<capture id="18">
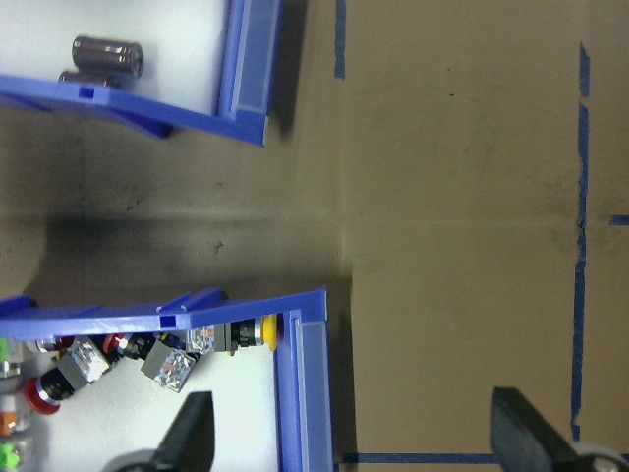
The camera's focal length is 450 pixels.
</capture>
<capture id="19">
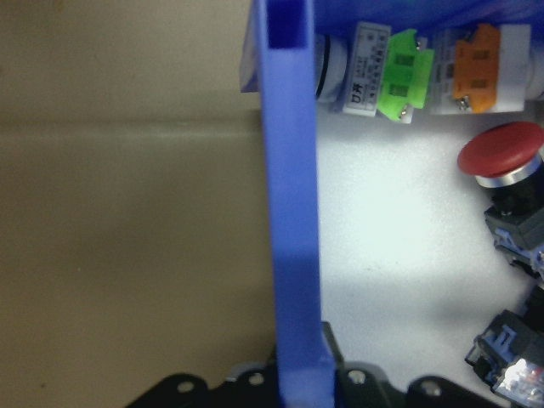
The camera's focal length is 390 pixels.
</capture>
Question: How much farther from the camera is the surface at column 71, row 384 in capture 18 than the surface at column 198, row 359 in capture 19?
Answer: 10.0 cm

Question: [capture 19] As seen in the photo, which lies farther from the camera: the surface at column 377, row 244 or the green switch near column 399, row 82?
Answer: the surface at column 377, row 244

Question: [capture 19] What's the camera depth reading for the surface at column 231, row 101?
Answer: approx. 25.6 cm

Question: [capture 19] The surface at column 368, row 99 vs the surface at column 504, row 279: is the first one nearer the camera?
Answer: yes

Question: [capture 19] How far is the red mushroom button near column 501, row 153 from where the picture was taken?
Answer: approx. 21.1 cm

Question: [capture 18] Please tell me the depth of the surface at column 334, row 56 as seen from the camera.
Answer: approx. 44.1 cm

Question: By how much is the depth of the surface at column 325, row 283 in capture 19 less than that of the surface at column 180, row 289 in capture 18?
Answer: 19.2 cm

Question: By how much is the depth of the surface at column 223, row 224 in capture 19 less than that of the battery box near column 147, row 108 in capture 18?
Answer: 4.9 cm

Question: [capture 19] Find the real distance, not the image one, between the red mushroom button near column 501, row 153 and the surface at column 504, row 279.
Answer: approx. 9.5 cm

